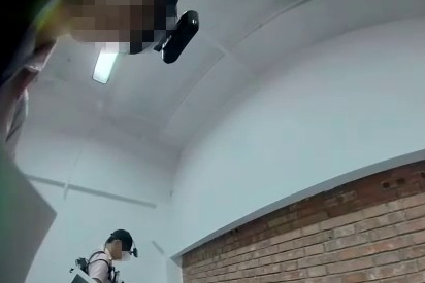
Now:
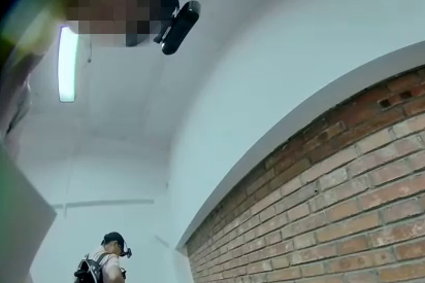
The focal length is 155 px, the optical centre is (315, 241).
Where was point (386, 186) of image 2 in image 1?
[379, 242]
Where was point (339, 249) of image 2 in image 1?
[344, 280]
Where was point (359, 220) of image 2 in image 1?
[359, 262]
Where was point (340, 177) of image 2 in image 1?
[349, 231]
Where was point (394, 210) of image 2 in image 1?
[382, 258]
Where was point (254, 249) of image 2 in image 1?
[268, 272]
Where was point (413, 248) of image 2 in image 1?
[392, 282]
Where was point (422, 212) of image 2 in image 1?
[400, 260]
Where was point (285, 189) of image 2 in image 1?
[305, 231]
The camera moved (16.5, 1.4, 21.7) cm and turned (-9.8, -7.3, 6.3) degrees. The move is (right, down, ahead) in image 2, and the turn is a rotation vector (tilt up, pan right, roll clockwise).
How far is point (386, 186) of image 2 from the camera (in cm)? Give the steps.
In image 1: (379, 242)
Lens distortion: too large to triangulate
Depth by eye ≈ 42.0 cm
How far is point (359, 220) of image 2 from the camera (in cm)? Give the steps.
In image 1: (359, 262)
Lens distortion: small
Without the rotation = (359, 262) rotated by (9.8, 7.3, -6.3) degrees = (382, 229)
Disparity in x = 382 - 359 = 23 px
Pixels from centre = 382 - 315 = 67 px
Depth = (focal length * move right - pixels from centre * move ahead) / disparity = (155 * 16.5 - 67 * 21.7) / 23 = (2557.5 - 1453.9) / 23 = 1103.6 / 23 = 48.0 cm
